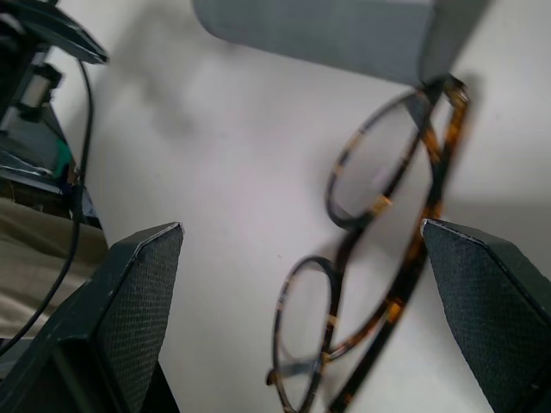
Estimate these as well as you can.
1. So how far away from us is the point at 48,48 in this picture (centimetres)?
19.6
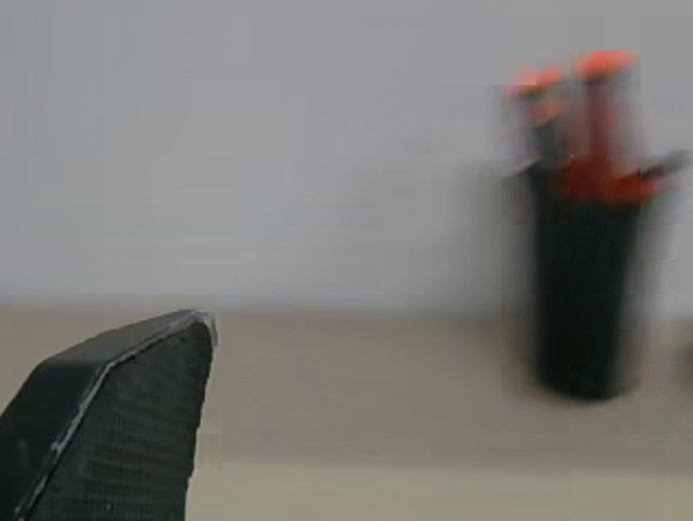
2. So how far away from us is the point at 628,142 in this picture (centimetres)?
51.2
